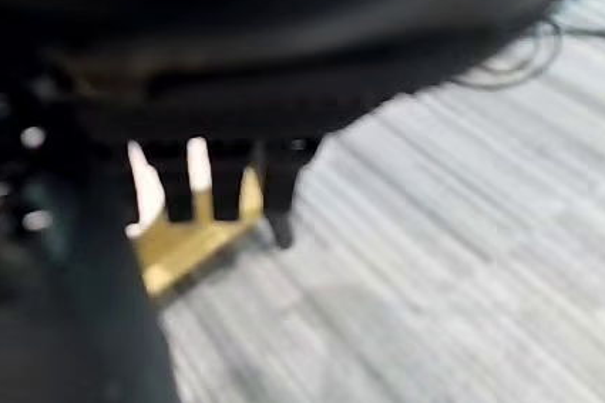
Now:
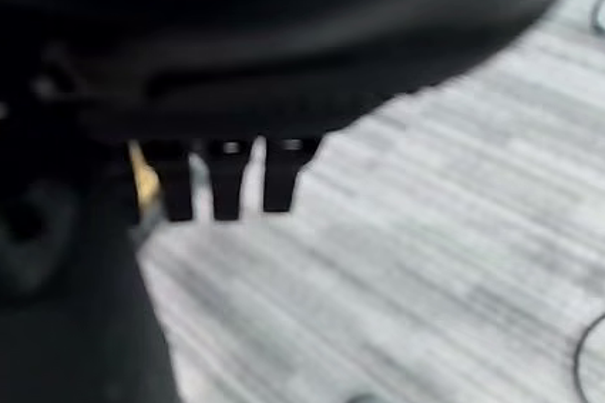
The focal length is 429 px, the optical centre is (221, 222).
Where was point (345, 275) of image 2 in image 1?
[387, 391]
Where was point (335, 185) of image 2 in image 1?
[398, 293]
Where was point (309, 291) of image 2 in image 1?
[346, 395]
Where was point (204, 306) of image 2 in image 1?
[231, 374]
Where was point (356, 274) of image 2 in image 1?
[400, 393]
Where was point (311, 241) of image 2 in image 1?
[359, 343]
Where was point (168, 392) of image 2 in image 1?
on the gripper
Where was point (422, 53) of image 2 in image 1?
on the gripper
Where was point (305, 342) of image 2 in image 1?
out of view
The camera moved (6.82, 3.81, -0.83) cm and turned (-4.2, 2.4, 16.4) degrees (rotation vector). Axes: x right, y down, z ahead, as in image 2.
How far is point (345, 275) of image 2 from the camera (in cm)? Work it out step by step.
In image 1: (387, 391)
Lens distortion: small
With the camera's turn undone = (387, 391) rotated by (4.2, -2.4, -16.4) degrees = (398, 305)
Parallax in x = 398 - 345 = 53 px
Pixels from centre = 398 - 221 = 177 px
Depth = (focal length * move right - pixels from centre * move ahead) / parallax = (429 * 6.82 - 177 * (-0.83)) / 53 = (2925.78 - (-146.91)) / 53 = 3072.69 / 53 = 58.0 cm
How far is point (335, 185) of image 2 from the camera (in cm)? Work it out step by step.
In image 1: (398, 293)
Lens distortion: small
With the camera's turn undone = (398, 293) rotated by (4.2, -2.4, -16.4) degrees = (385, 212)
Parallax in x = 385 - 335 = 50 px
Pixels from centre = 385 - 221 = 164 px
Depth = (focal length * move right - pixels from centre * move ahead) / parallax = (429 * 6.82 - 164 * (-0.83)) / 50 = (2925.78 - (-136.12)) / 50 = 3061.9 / 50 = 61.2 cm
